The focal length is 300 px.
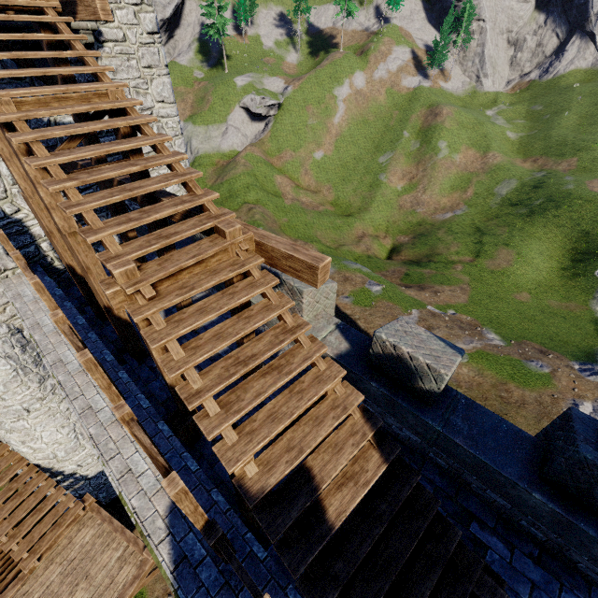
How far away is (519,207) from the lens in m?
40.8

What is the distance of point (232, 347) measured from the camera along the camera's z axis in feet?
24.9

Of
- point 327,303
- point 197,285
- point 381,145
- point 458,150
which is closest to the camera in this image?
point 197,285

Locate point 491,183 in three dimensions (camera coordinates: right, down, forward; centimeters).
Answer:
(2922, -1748, 4528)

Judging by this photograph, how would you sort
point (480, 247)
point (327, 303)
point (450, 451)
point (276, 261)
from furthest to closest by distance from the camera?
point (480, 247) → point (327, 303) → point (450, 451) → point (276, 261)

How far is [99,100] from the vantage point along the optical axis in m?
4.48

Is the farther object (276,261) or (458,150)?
(458,150)

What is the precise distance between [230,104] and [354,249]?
117ft

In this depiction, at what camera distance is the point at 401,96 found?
185ft

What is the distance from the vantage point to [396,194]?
48.2 meters

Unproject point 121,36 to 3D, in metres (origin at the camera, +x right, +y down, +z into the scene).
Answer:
(-5.12, -7.53, 8.59)

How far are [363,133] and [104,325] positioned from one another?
58234 mm

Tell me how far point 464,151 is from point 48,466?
200 feet

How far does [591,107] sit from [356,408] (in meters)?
72.6

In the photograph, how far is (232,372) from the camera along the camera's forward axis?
3480 mm

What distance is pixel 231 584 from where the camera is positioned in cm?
356

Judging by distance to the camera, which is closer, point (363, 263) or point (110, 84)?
point (110, 84)

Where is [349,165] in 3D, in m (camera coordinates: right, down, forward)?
(8.87, -23.18, 52.06)

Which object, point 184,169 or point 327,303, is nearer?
point 184,169

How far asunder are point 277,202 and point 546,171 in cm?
3988

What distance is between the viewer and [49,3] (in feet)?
15.6

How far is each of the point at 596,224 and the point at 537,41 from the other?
49406 millimetres

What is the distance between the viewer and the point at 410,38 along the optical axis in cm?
6038
